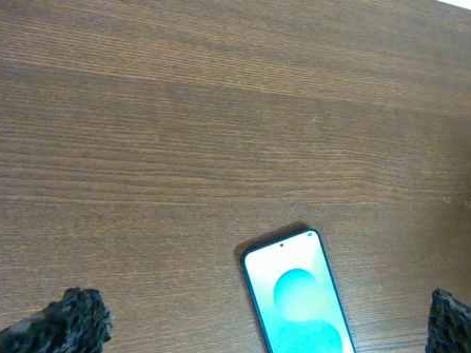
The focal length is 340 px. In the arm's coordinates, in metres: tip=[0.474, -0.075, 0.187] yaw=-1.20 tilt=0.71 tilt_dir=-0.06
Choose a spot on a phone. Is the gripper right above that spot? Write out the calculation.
Phone: pixel (292, 289)
Where the gripper would land: (189, 270)
Error right in the picture ≈ 0.087 m
Error up in the picture ≈ -0.016 m
Picture right, in the arm's axes = (cos(yaw), sin(yaw)) = (cos(-1.20), sin(-1.20)) = (0.362, -0.932)
Picture up, in the arm's axes = (-sin(yaw), cos(yaw)) = (0.932, 0.362)
Move = error right × picture right + error up × picture up = 0.087 × (0.362, -0.932) + (-0.016) × (0.932, 0.362) = (0.017, -0.087) m
Target = tip + move = (0.474, -0.075) + (0.017, -0.087) = (0.491, -0.162) m
Distance to move = √(0.017² + (-0.087)²) = 0.089 m
Lined up (within 0.02 m)? 0.089 ≥ 0.02, so no
